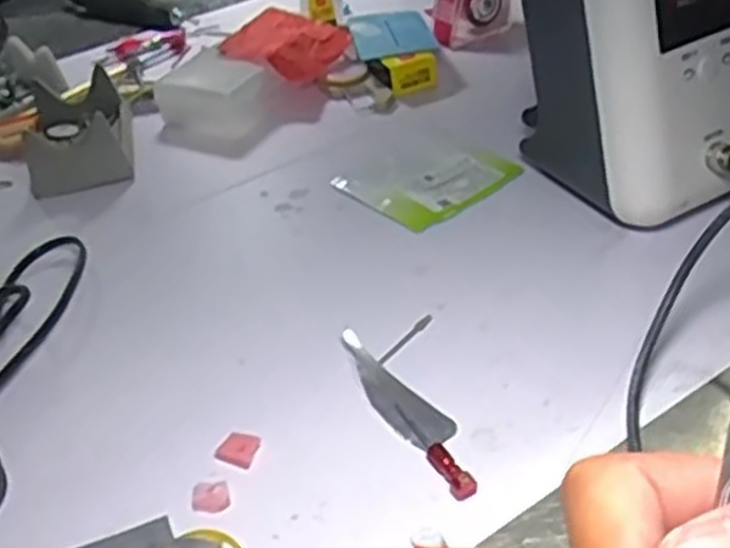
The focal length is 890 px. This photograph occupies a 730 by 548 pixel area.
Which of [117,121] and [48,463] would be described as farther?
[117,121]

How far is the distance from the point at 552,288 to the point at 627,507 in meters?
0.276

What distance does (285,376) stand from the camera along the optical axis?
0.413 meters

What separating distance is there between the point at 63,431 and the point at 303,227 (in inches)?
7.26

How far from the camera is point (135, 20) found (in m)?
0.791

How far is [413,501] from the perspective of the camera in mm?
350

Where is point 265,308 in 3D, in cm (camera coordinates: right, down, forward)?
(-5.1, 1.8, 45.6)

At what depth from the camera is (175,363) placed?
428mm

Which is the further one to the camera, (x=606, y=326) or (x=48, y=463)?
(x=606, y=326)

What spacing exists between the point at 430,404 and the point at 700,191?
0.187m

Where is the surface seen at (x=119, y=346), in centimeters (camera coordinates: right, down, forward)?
(-12.1, 3.6, 43.8)

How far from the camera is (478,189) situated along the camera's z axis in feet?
1.697

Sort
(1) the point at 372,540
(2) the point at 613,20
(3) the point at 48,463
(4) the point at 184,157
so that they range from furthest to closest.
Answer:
(4) the point at 184,157 > (2) the point at 613,20 > (3) the point at 48,463 > (1) the point at 372,540

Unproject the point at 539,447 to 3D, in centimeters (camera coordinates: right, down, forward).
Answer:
(7.2, 7.1, 36.6)

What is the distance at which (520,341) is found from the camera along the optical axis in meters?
0.419

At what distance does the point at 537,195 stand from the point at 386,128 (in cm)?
13.1

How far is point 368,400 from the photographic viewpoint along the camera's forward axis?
0.397 m

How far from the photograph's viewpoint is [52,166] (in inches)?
22.12

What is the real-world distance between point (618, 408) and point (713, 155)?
0.157m

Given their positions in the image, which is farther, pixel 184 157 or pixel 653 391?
pixel 184 157

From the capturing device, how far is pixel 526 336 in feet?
1.383

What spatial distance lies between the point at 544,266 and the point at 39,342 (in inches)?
10.24

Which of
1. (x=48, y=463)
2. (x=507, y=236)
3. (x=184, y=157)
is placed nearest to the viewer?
(x=48, y=463)
